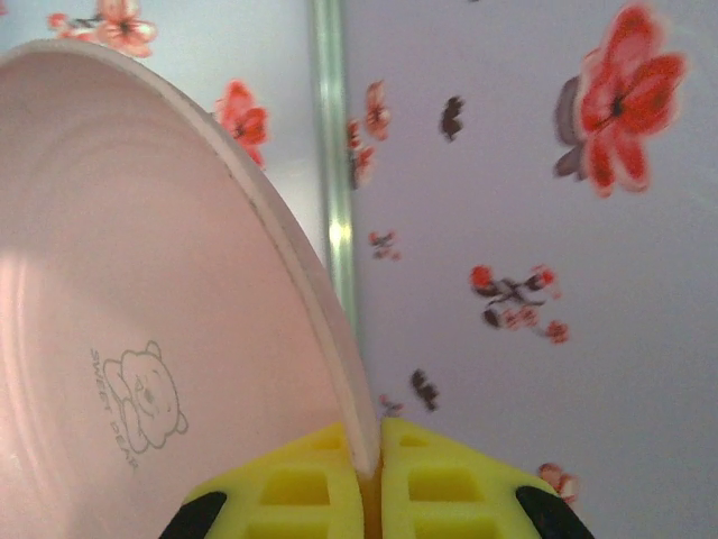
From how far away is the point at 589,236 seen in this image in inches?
12.92

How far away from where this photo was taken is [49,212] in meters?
0.146

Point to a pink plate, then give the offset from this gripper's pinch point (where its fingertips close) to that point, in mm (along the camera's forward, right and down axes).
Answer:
(146, 314), offset (46, -71, -22)

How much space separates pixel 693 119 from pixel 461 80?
20.6cm

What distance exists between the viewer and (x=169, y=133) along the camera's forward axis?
4.14 inches

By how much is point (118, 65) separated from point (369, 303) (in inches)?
22.27

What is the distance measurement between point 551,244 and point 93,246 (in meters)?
0.327

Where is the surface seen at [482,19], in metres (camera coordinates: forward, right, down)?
(0.377, 0.105, -0.218)

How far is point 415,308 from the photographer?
0.546 m

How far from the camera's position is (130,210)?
12.8cm

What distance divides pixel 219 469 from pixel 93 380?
0.228ft

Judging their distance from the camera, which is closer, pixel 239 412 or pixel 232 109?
pixel 239 412

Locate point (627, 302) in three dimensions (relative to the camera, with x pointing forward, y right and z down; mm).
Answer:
(313, 192, 23)

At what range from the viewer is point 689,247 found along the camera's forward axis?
27.1 cm

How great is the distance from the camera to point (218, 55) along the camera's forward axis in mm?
536

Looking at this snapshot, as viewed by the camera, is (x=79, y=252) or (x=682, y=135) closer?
(x=79, y=252)

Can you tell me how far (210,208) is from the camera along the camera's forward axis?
0.350ft

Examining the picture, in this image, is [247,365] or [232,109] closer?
[247,365]
